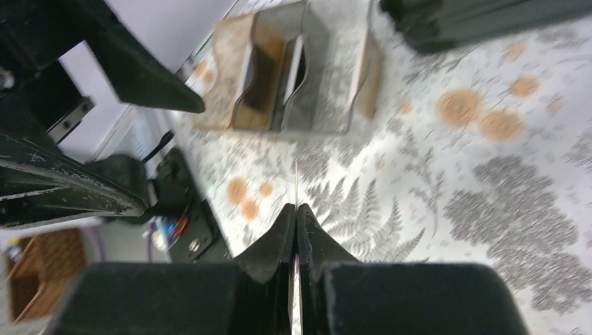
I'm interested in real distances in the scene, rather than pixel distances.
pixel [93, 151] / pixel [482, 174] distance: 78.2 centimeters
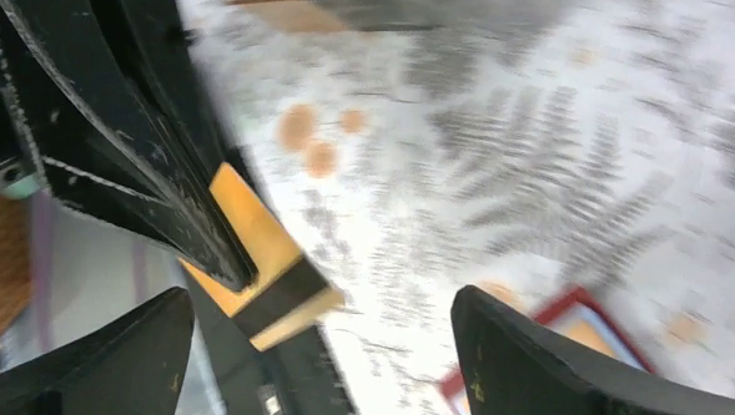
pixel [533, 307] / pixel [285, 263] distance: 19.2 centimeters
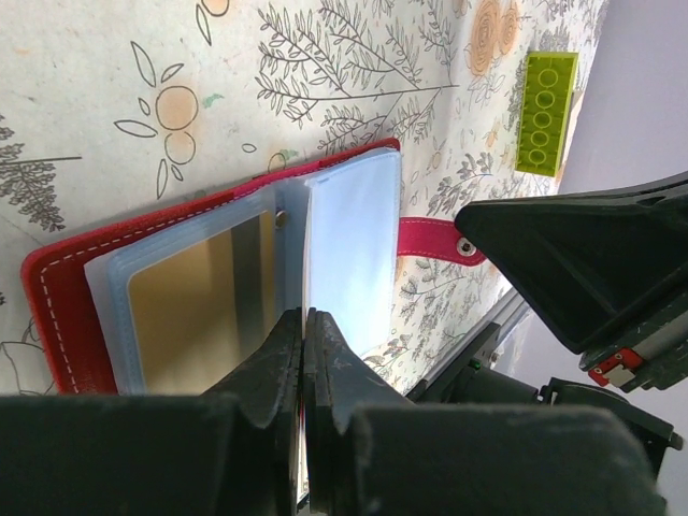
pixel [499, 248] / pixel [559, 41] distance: 28.9 centimeters
